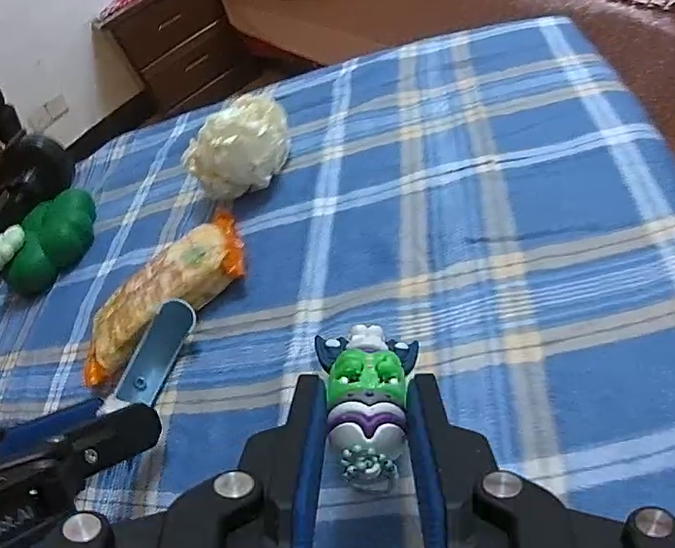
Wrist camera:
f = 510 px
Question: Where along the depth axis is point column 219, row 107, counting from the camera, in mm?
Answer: Roughly 395 mm

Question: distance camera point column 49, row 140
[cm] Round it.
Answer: Roughly 37 cm

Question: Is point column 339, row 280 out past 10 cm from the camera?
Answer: Yes

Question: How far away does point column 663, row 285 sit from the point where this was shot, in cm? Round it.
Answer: Roughly 16 cm

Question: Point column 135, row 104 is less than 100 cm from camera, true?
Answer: No

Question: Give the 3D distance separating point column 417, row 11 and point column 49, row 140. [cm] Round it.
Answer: Roughly 73 cm

